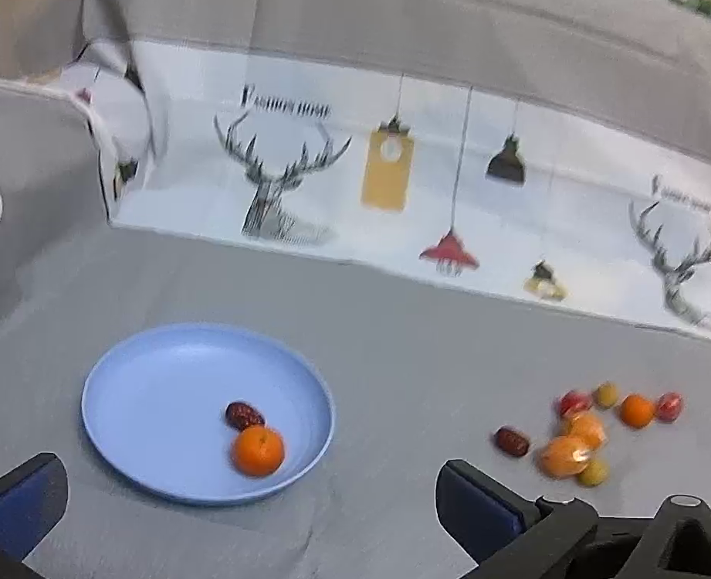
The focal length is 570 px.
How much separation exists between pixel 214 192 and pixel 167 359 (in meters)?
0.35

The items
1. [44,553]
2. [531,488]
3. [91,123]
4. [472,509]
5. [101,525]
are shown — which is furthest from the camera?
[91,123]

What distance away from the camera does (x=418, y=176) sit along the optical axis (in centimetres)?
79.7

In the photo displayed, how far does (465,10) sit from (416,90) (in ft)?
0.47

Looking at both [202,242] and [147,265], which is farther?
[202,242]

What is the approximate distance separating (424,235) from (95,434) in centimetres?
52.0

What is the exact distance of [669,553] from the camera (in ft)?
0.25

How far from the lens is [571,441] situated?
0.47 metres

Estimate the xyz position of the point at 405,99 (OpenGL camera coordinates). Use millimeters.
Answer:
(77, 266, -783)

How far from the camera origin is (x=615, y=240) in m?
0.80

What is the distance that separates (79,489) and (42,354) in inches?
6.47

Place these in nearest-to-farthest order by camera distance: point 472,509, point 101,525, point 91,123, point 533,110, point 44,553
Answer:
point 472,509 → point 44,553 → point 101,525 → point 91,123 → point 533,110

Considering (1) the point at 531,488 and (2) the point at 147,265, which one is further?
(2) the point at 147,265

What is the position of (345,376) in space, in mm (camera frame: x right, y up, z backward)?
(-9, -81, -533)

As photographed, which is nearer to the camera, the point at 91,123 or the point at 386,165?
the point at 91,123

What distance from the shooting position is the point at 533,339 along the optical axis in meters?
0.65

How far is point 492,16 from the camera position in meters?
0.75

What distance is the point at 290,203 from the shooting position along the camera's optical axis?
2.563 ft

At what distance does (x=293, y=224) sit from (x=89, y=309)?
1.013ft

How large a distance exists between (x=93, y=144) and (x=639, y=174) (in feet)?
2.49

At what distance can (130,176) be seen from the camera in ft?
2.42

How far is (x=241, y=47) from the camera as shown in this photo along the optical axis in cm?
76.7

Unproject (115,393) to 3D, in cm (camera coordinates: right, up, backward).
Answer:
(-19.4, -8.4, -43.6)
